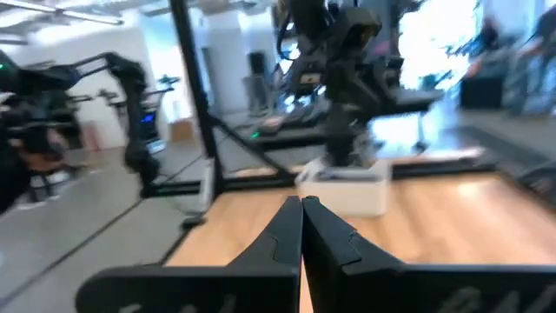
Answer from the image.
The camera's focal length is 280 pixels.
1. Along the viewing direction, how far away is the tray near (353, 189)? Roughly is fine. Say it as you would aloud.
Fifty-eight centimetres
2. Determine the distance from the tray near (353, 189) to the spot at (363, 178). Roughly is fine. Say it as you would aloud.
Ten centimetres
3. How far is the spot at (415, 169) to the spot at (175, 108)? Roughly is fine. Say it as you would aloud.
Four hundred ninety-four centimetres
